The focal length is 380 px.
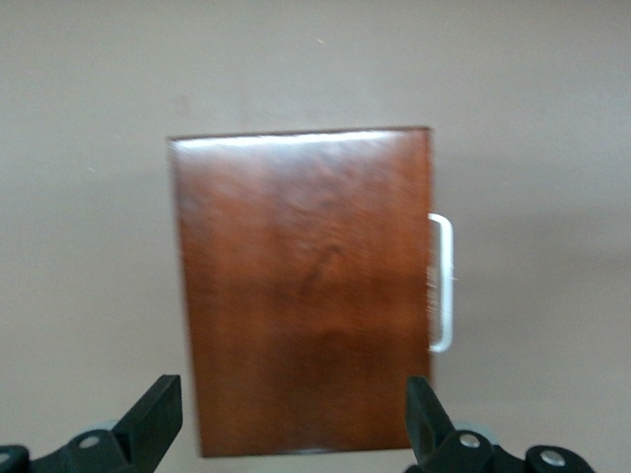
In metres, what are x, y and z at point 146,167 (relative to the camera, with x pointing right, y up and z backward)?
(-0.263, 0.113, -0.582)

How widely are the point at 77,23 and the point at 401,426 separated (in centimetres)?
69.7

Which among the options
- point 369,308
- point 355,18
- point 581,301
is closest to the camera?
point 369,308

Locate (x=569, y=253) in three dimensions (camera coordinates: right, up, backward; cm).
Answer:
(39.8, -2.1, -60.1)

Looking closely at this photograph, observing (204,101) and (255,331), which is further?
(204,101)

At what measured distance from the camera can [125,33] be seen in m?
0.555

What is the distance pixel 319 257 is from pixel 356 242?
4.0 centimetres

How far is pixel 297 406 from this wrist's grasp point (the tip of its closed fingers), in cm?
27.2

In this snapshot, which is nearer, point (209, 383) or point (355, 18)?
point (209, 383)

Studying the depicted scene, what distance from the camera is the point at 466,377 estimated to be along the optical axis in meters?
0.629

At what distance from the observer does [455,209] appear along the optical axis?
591mm

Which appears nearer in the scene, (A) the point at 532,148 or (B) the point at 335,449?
(B) the point at 335,449

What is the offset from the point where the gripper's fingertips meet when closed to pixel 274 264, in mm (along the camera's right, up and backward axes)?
(-34, 38, -224)

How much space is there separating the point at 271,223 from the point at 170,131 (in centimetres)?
30.0

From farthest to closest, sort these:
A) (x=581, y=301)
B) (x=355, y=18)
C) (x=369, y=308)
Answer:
(x=581, y=301) → (x=355, y=18) → (x=369, y=308)

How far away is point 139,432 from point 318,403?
1.048 ft

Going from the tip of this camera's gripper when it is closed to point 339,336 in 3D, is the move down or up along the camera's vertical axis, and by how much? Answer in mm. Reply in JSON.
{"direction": "down", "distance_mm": 38}

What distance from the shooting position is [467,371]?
2.057 ft

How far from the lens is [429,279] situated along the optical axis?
1.285ft

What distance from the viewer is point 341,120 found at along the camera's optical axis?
0.574 m

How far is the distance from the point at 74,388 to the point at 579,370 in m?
0.838

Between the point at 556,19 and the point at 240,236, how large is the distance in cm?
56.3

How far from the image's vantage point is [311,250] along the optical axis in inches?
15.22

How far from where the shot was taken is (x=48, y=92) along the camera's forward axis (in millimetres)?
566

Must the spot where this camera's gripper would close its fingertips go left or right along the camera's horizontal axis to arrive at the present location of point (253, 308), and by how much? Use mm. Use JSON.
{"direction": "left", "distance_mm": 56}

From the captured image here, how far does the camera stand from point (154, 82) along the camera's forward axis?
0.565 metres

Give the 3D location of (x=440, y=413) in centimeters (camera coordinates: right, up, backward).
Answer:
(3.8, -5.4, -12.0)
